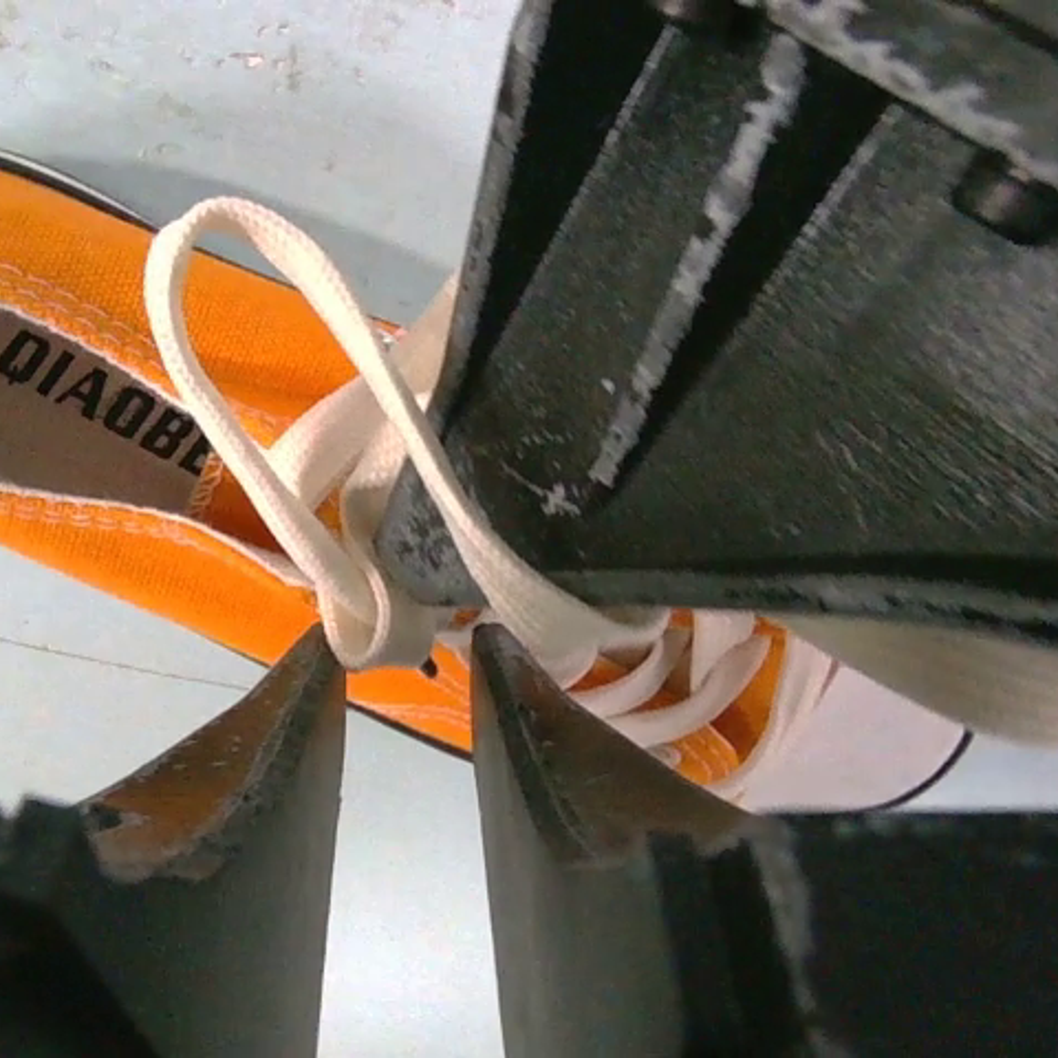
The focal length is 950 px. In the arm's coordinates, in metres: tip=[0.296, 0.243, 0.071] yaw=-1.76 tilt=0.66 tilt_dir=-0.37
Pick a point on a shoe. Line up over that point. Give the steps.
Shoe: at (31, 439)
Where the gripper would land: (367, 545)
Gap right in the image ≈ -0.064 m
Gap up in the image ≈ 0.029 m
Image right, in the arm's axes = (cos(yaw), sin(yaw)) = (cos(-1.76), sin(-1.76)) = (-0.188, -0.982)
Image up, in the arm's axes = (-sin(yaw), cos(yaw)) = (0.982, -0.188)
Move = gap right × image right + gap up × image up = -0.064 × (-0.188, -0.982) + 0.029 × (0.982, -0.188) = (0.041, 0.057) m
New position = tip + move = (0.296, 0.243) + (0.041, 0.057) = (0.337, 0.300) m
Length of the move = √(0.041² + 0.057²) = 0.070 m
Lined up before the move (within 0.02 m)? 0.070 ≥ 0.02, so no
